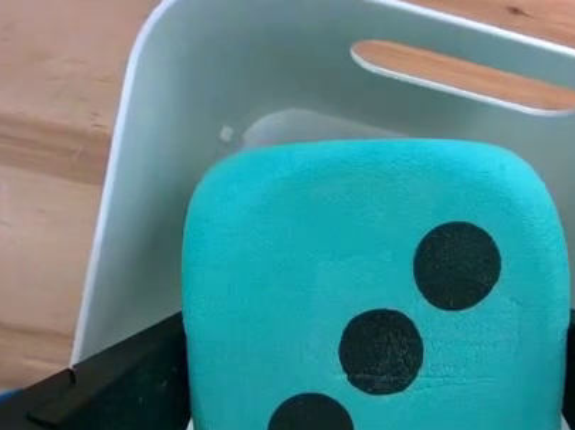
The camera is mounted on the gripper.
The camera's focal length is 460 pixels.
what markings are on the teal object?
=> It has three round black dots in a diagonal line.
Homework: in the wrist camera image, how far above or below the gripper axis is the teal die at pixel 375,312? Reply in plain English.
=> 1.4 centimetres up in the tool frame.
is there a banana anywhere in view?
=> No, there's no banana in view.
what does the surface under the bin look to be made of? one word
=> Wood
